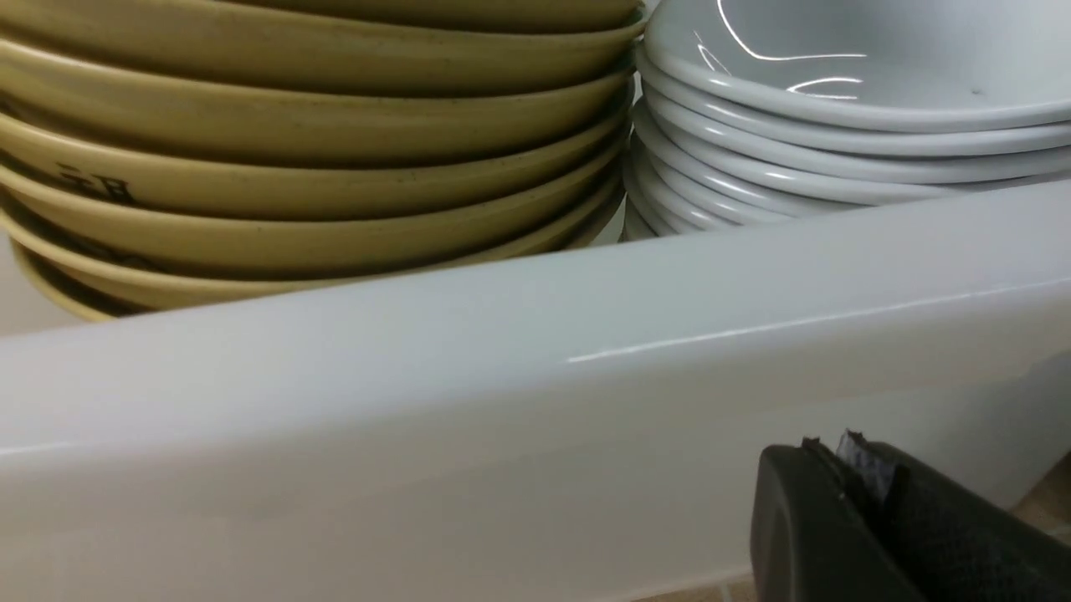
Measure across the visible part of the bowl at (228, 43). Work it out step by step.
Physical size ≈ 13.7 cm
Edges: (42, 41), (620, 56)
Size in the image = sqrt((620 - 42)^2 + (56 - 41)^2) = 578 px
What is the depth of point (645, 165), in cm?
21.5
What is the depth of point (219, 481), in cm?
10.9
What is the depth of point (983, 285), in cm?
12.4
